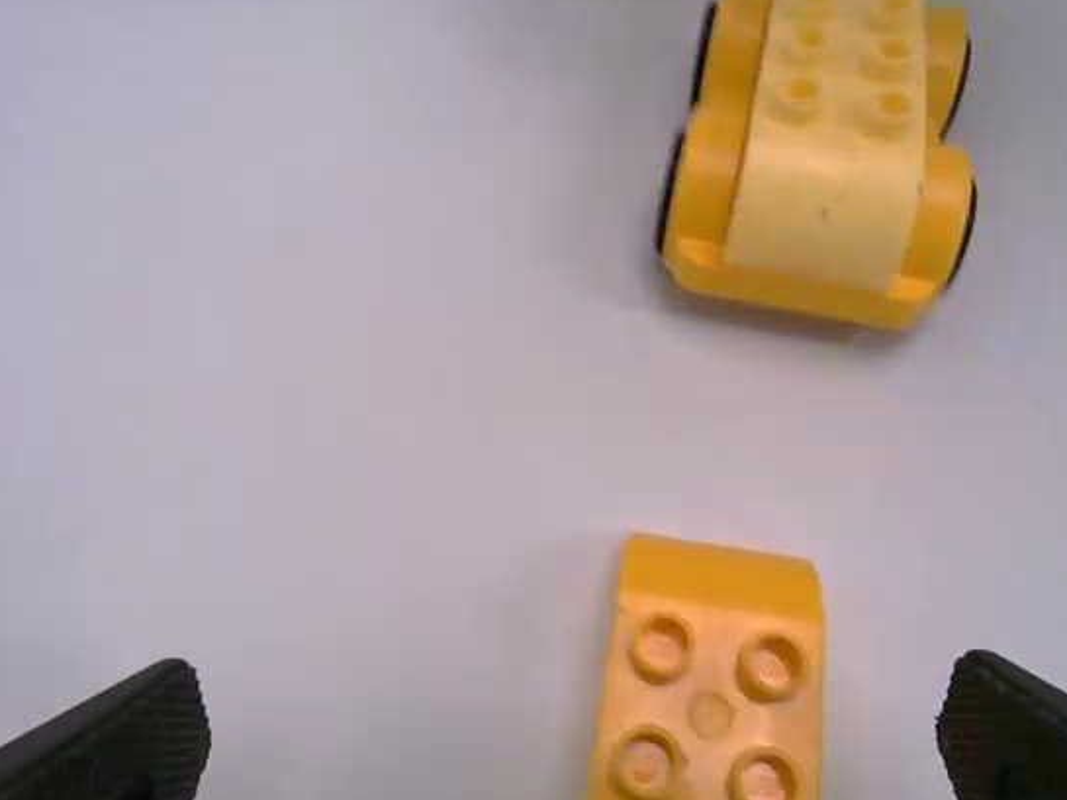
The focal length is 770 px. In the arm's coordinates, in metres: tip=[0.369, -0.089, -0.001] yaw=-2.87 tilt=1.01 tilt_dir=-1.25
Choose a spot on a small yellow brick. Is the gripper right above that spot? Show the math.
Small yellow brick: pixel (709, 736)
Spot straight below the gripper: (585, 721)
Error right in the picture ≈ 0.018 m
Error up in the picture ≈ -0.002 m
Picture right, in the arm's axes = (cos(yaw), sin(yaw)) = (cos(-2.87), sin(-2.87)) = (-0.963, -0.268)
Picture up, in the arm's axes = (-sin(yaw), cos(yaw)) = (0.268, -0.963)
Move = error right · picture right + error up · picture up = 0.018 · (-0.963, -0.268) + (-0.002) · (0.268, -0.963) = (-0.018, -0.003) m
Target = tip + move = (0.369, -0.089) + (-0.018, -0.003) = (0.351, -0.092) m
Distance to move = √((-0.018)² + (-0.003)²) = 0.018 m
Lined up (within 0.02 m)? 0.018 < 0.02, so yes
